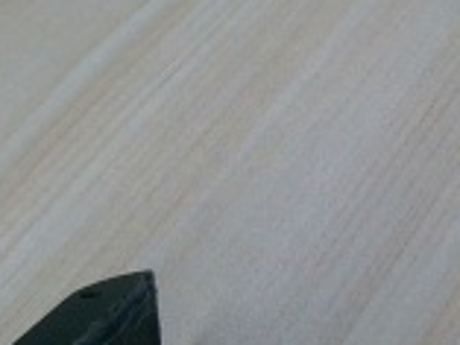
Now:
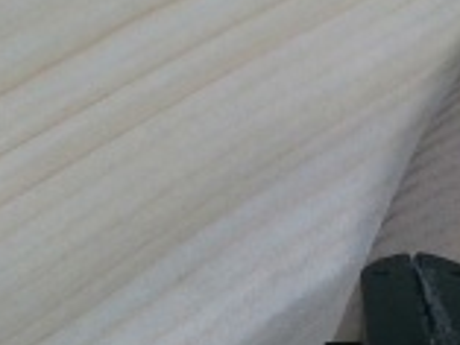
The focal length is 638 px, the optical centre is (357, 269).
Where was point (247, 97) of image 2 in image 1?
out of view
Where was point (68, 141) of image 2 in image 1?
out of view
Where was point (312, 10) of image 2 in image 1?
out of view
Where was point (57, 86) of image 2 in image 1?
out of view
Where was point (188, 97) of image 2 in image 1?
out of view
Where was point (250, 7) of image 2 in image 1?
out of view
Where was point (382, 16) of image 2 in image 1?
out of view
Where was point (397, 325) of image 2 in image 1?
on the gripper
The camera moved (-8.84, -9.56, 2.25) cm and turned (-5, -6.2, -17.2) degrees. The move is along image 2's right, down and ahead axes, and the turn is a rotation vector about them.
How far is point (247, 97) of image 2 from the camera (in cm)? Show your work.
Same point in image 1: out of view, so can't triangulate
Estimated depth ≈ 13.9 cm
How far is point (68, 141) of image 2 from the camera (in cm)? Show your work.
Same point in image 1: out of view, so can't triangulate
Estimated depth ≈ 13.3 cm
